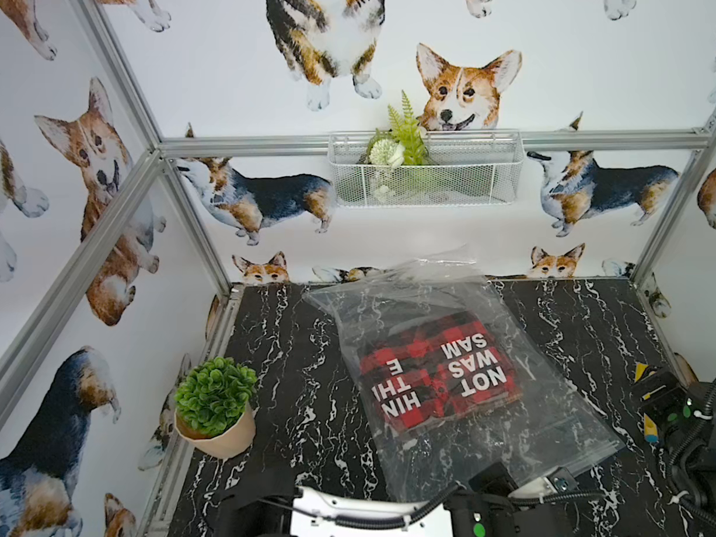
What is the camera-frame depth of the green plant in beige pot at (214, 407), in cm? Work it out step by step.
Real size ≈ 14.6 cm
Edge pixels: (174, 406), (254, 408)
Size in the image = sqrt((254 - 174)^2 + (408 - 406)^2) = 80 px
Focal length ≈ 440 px
Depth = focal length * real size / size in the image = 440 * 14.6 / 80 = 80.3 cm
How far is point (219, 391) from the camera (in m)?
0.831
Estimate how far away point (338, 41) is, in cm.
81.0
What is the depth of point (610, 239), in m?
1.179
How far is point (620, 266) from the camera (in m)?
1.266
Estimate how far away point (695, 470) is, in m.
0.543
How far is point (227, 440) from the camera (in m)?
0.826
